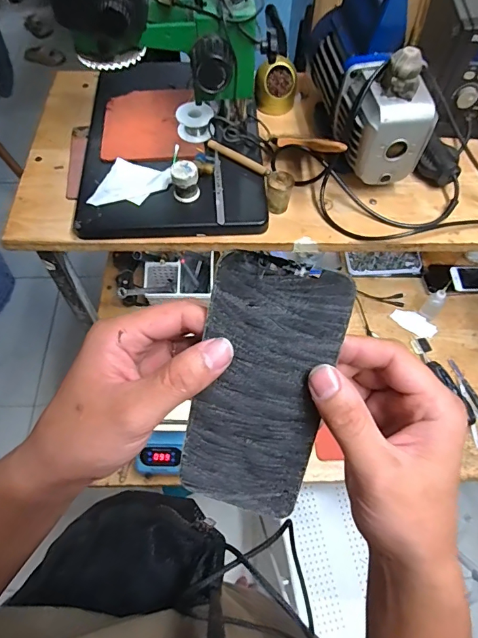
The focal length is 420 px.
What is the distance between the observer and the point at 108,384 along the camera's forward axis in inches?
9.01

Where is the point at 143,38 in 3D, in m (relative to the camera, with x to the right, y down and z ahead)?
(-0.111, -0.324, 0.504)

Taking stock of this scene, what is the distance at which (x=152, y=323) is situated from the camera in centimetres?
23.8

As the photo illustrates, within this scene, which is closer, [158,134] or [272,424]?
[272,424]

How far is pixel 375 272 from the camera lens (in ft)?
3.34

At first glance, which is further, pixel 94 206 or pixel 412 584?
pixel 94 206

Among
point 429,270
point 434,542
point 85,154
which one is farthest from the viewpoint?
point 429,270

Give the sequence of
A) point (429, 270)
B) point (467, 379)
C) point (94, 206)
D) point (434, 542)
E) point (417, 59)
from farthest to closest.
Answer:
point (429, 270) → point (467, 379) → point (94, 206) → point (417, 59) → point (434, 542)

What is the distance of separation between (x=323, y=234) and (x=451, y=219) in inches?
7.00

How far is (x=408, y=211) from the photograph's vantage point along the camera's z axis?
59.6 cm

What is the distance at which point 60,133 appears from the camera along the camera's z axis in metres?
0.66

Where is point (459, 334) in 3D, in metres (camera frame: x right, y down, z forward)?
(0.489, 0.035, 0.938)

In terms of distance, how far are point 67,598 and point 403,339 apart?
801 mm

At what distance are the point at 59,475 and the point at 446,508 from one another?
0.679 ft

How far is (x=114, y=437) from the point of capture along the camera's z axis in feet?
0.72

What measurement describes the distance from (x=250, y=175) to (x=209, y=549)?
1.540 feet

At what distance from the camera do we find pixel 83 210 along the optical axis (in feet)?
1.87

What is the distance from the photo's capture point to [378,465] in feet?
0.69

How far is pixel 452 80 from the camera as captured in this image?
0.59 meters

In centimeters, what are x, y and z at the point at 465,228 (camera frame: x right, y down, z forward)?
(30.9, -12.3, 58.3)

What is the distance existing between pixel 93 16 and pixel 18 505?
0.48m

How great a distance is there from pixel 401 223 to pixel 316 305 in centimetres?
41.4

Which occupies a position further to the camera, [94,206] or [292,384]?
[94,206]
